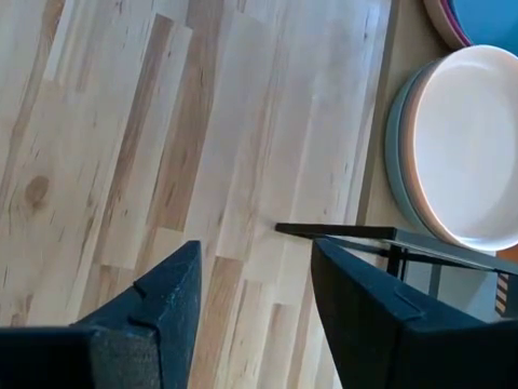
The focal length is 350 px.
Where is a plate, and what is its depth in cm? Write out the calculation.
Pixel: (480, 155)
Edge pixels: (480, 45), (480, 250)
Size in pixels = 250 - 45 = 205 px
True size ≈ 18.8 cm
Distance from the camera = focal length × true size / size in pixels = 350 × 18.8 / 205 = 32.1 cm
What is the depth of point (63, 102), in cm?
34.8
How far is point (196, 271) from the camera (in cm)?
8.9
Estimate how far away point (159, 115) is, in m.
0.39
